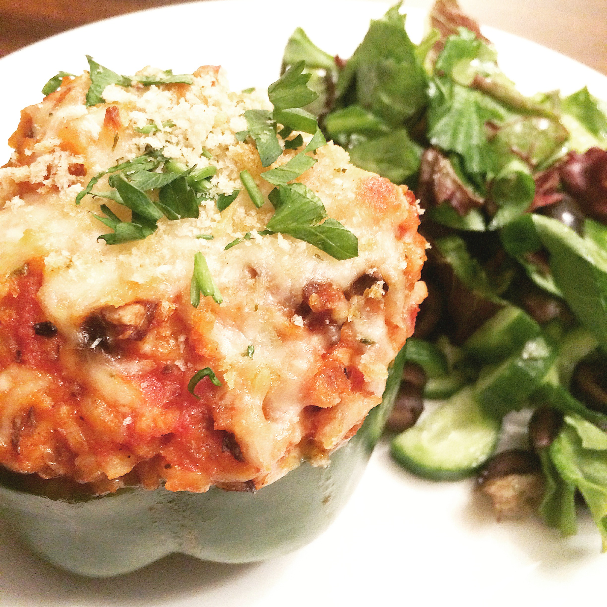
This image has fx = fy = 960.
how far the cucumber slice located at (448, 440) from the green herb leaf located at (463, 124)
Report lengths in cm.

9.2

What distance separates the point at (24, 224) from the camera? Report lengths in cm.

18.5

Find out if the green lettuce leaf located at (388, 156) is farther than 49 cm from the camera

No.

